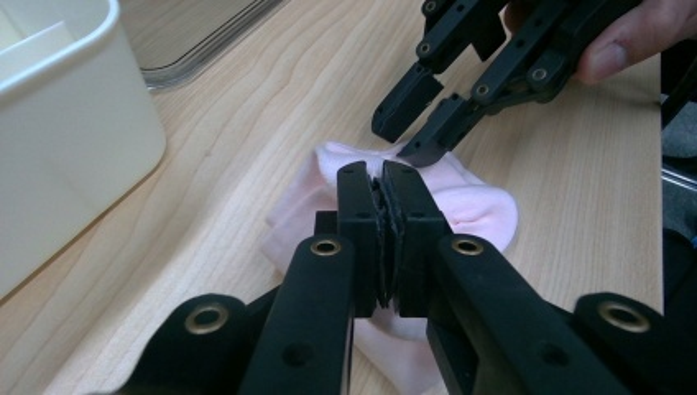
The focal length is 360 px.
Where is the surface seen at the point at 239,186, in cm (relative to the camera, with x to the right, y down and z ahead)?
(-5.7, -0.6, 18.4)

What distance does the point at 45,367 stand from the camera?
134 mm

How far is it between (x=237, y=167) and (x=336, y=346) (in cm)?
15.5

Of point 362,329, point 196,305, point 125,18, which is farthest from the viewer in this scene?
point 125,18

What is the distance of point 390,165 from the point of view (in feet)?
0.392

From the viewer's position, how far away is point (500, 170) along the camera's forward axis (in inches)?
8.00

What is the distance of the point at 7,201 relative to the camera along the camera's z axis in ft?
0.407

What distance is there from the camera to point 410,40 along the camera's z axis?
0.267 m

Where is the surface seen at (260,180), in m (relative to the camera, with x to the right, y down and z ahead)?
(-0.046, -0.009, 0.188)

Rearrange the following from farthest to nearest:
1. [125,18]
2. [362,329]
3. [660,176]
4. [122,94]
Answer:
1. [125,18]
2. [660,176]
3. [122,94]
4. [362,329]

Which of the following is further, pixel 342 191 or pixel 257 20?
pixel 257 20

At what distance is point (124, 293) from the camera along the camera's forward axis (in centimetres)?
15.1

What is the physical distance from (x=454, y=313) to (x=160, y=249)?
0.140 metres

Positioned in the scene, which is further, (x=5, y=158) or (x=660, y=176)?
(x=660, y=176)

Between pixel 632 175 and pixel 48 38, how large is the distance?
331 millimetres

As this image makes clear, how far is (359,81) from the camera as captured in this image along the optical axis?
0.236 m

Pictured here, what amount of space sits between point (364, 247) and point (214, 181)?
12.5 cm

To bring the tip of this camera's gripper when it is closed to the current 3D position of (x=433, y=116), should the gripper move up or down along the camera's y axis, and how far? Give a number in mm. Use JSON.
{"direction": "up", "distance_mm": 41}

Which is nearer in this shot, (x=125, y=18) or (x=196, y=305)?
(x=196, y=305)

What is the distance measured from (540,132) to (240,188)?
18.3 centimetres

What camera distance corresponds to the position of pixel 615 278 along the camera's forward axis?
171 mm

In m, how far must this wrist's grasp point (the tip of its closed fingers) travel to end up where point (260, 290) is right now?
0.076

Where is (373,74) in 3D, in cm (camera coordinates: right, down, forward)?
(1.7, -8.3, 24.1)

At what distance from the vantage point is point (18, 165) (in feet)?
0.398

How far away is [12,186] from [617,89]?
0.342 meters

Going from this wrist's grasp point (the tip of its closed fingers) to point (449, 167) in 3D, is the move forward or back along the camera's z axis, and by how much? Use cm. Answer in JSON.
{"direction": "forward", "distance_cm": 7.2}

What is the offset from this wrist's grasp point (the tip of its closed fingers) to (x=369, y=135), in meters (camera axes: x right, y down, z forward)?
(0.002, -0.038, 0.099)
